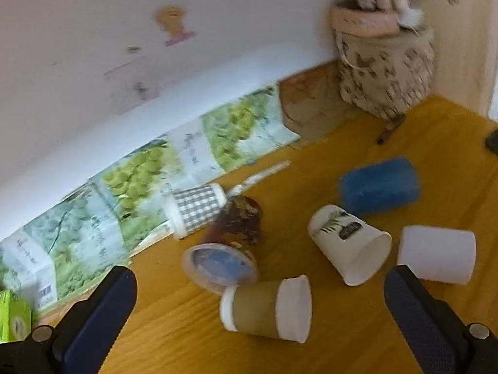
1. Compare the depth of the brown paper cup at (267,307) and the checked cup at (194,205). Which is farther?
The checked cup.
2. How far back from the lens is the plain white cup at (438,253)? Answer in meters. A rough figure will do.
0.28 meters.
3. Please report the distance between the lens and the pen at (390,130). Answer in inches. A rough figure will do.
20 inches.
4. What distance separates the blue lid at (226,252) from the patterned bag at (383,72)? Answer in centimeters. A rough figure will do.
42 centimeters.
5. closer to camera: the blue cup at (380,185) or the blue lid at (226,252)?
The blue lid.
